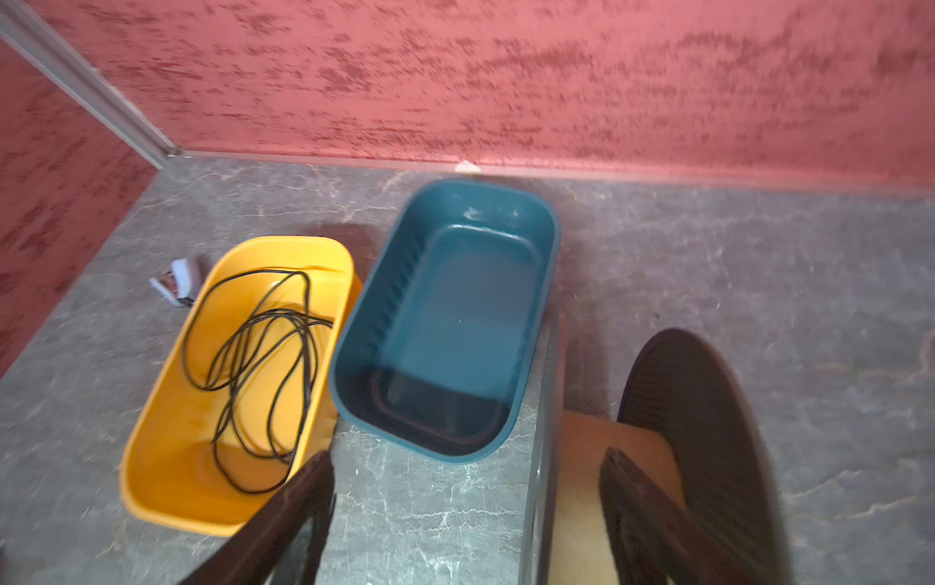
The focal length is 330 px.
Input: Dragging the orange tray at (152, 456) to the left in the image: toward the centre or away from the centre?
Output: away from the centre
Input: To put the orange tray at (152, 456) at the image centre by sliding the object itself, should it move right or left?
Output: right
